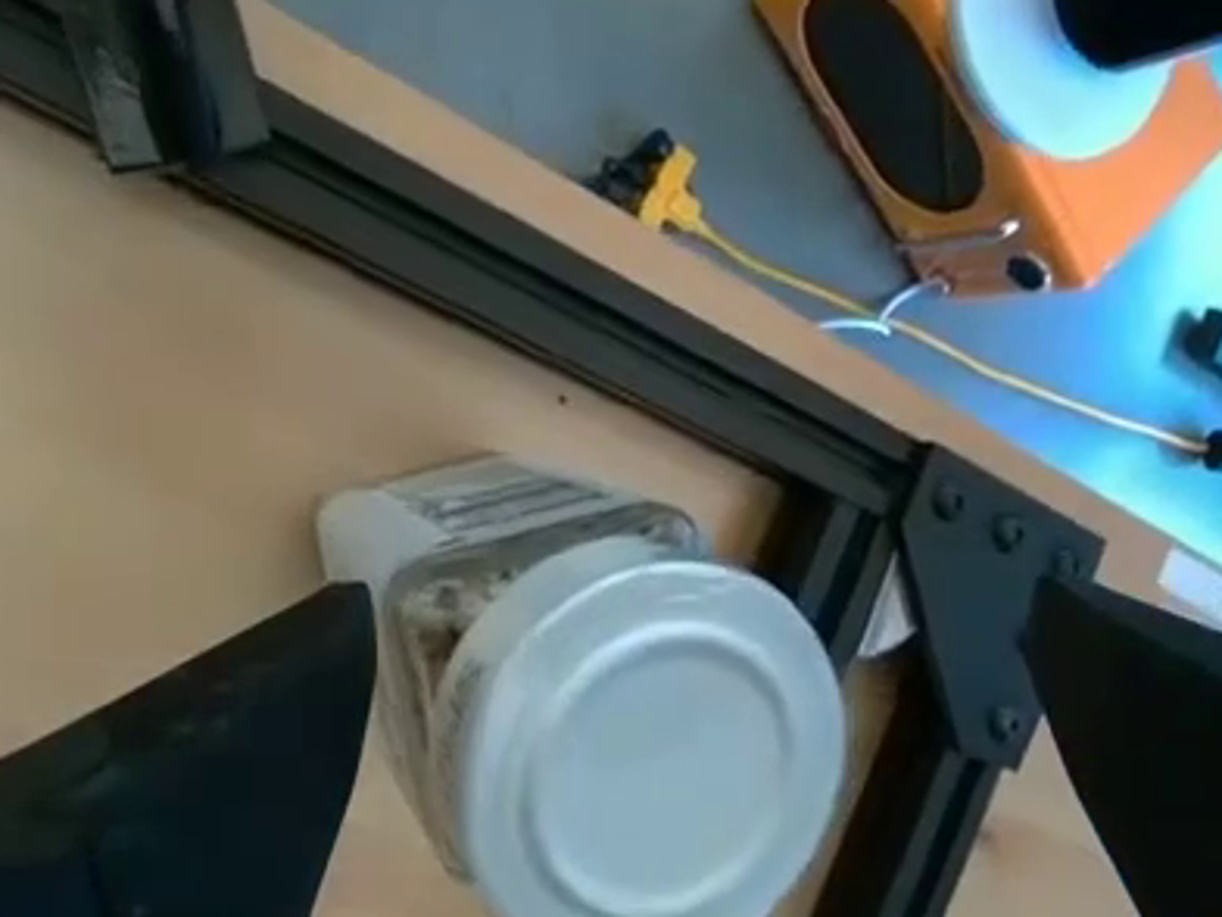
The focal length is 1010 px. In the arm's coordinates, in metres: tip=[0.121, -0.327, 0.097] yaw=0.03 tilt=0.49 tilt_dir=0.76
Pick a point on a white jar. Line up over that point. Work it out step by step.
White jar: at (612, 703)
Spot straight below the gripper: (699, 639)
Offset right in the image ≈ -0.010 m
Offset up in the image ≈ -0.007 m
Image right, in the arm's axes = (cos(yaw), sin(yaw)) = (cos(0.03), sin(0.03)) = (1.000, 0.030)
Image up, in the arm's axes = (-sin(yaw), cos(yaw)) = (-0.030, 1.000)
Move = offset right × image right + offset up × image up = -0.010 × (1.000, 0.030) + (-0.007) × (-0.030, 1.000) = (-0.010, -0.007) m
Target = tip + move = (0.121, -0.327) + (-0.010, -0.007) = (0.111, -0.334) m
Distance to move = √((-0.010)² + (-0.007)²) = 0.012 m
Lined up before the move (within 0.02 m)? 0.012 < 0.02, so yes
